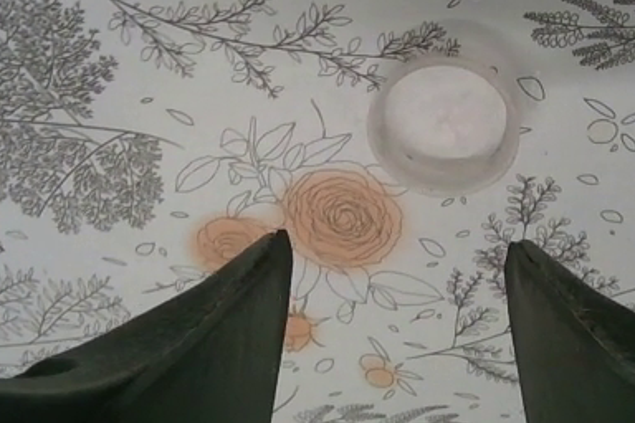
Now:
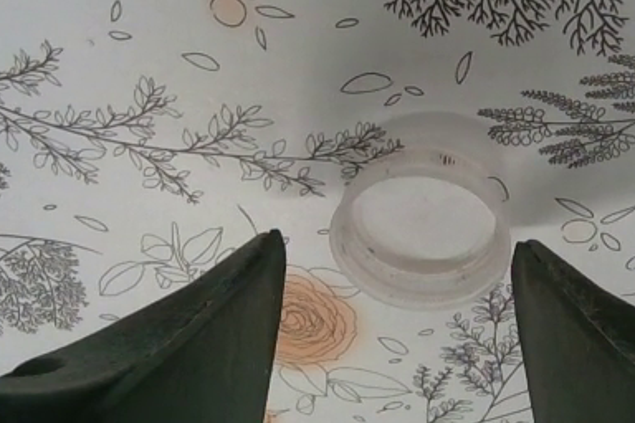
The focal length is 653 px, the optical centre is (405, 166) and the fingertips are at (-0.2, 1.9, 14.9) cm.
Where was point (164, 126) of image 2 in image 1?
[259, 23]
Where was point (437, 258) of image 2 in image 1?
[477, 157]
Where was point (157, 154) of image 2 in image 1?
[249, 49]
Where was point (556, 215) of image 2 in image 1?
[584, 115]
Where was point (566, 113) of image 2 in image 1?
[596, 17]
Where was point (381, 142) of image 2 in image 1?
[441, 42]
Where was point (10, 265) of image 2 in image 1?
[100, 159]
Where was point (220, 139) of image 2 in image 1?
[305, 36]
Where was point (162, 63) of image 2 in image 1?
out of view
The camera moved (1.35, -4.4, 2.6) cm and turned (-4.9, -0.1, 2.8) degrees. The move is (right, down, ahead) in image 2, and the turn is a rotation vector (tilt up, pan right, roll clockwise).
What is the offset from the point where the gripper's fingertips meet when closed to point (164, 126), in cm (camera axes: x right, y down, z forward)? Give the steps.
Match in image 1: (259, 23)
Lens distortion: small
Without the rotation = (259, 23) rotated by (4.9, 0.1, -2.8) degrees = (249, -29)
Shift in y = -29 - 126 = -155 px
Pixels from centre = -29 - 166 = -195 px
Depth = (focal length * move down - pixels from centre * move ahead) / shift = (653 * (-4.4) - (-195) * 2.6) / (-155) = (-2873.2 - (-507)) / (-155) = -2366.2 / (-155) = 15.3 cm
Right of the camera = (x - centre x) * depth / focal length = (164 - 405) * 15.3 / 653 = -5.6 cm
Down from the camera = (y - centre y) * depth / focal length = (126 - 166) * 15.3 / 653 = -0.9 cm
Offset = (right, down, depth) - fingertips = (-5.6, -0.9, 15.3) - (-0.2, 1.9, 14.9) = (-5.4, -2.8, 0.4) cm
Would closing now pinch that exact spot? no
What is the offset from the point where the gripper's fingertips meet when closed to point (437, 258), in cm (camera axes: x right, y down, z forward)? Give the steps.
Match in image 1: (477, 157)
Lens distortion: small
Without the rotation = (477, 157) rotated by (4.9, 0.1, -2.8) degrees = (477, 97)
Shift in y = 97 - 258 = -161 px
Pixels from centre = 97 - 166 = -69 px
Depth = (focal length * move down - pixels from centre * move ahead) / shift = (653 * (-4.4) - (-69) * 2.6) / (-161) = (-2873.2 - (-179.4)) / (-161) = -2693.8 / (-161) = 16.7 cm
Right of the camera = (x - centre x) * depth / focal length = (437 - 405) * 16.7 / 653 = 0.8 cm
Down from the camera = (y - centre y) * depth / focal length = (258 - 166) * 16.7 / 653 = 2.4 cm
Offset = (right, down, depth) - fingertips = (0.8, 2.4, 16.7) - (-0.2, 1.9, 14.9) = (1.0, 0.5, 1.8) cm
Would closing now pinch that exact spot? maybe
